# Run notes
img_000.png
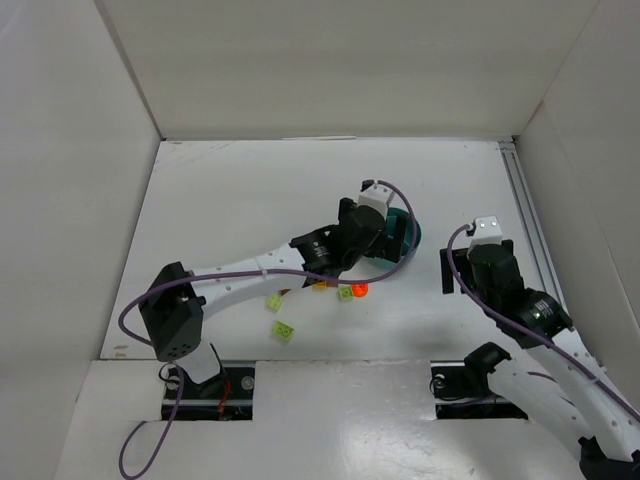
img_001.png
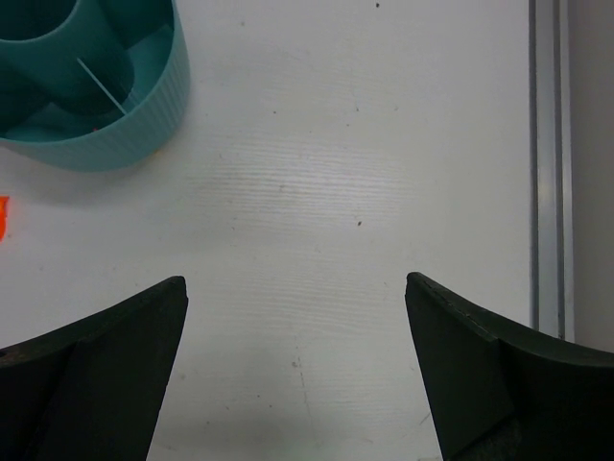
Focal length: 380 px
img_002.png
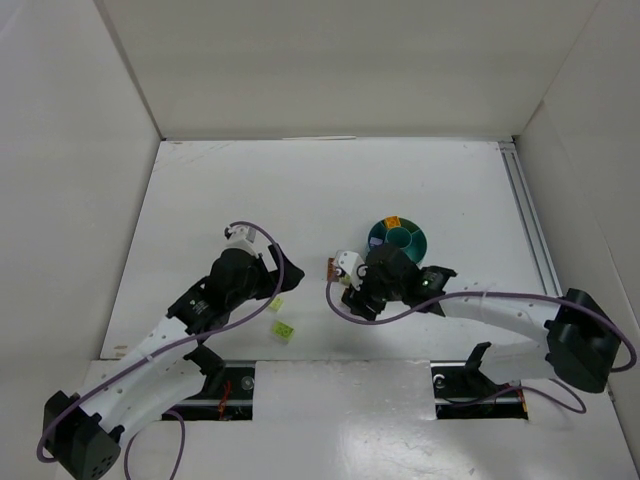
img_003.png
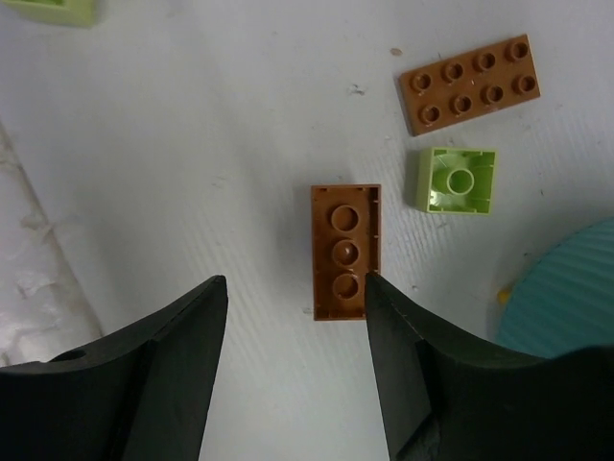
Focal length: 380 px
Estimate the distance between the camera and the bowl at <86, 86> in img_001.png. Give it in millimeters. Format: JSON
{"estimate_mm": 235}
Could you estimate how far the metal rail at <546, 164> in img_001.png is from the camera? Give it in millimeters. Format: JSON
{"estimate_mm": 383}
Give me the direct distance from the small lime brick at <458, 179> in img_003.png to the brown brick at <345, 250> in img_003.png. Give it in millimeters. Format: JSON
{"estimate_mm": 65}
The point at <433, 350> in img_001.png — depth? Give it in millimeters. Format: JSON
{"estimate_mm": 117}
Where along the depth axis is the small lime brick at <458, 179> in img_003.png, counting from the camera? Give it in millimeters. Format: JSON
{"estimate_mm": 184}
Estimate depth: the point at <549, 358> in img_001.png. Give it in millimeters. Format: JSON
{"estimate_mm": 65}
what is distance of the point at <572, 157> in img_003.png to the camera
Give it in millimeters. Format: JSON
{"estimate_mm": 198}
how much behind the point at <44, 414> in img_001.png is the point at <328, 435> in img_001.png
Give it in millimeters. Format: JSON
{"estimate_mm": 244}
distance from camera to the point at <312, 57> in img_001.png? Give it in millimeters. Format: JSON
{"estimate_mm": 336}
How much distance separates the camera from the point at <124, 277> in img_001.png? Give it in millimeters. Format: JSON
{"estimate_mm": 295}
